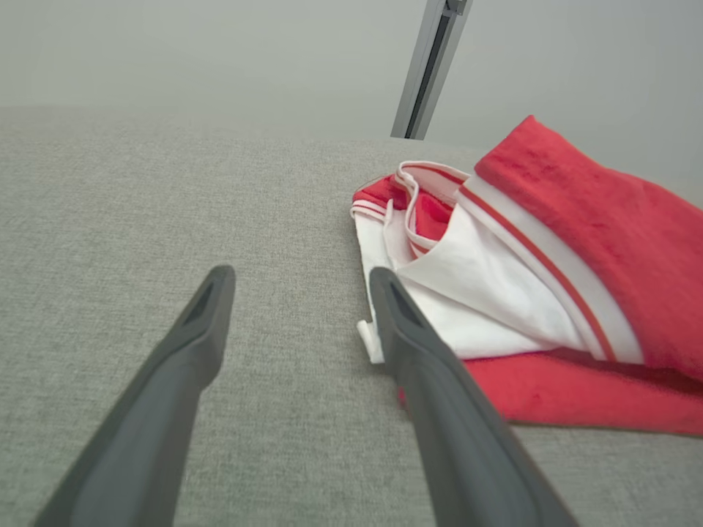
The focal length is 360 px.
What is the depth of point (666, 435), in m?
0.151
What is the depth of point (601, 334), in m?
0.152
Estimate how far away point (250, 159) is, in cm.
30.0
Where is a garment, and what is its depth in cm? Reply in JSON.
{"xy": [599, 297], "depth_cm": 15.1}
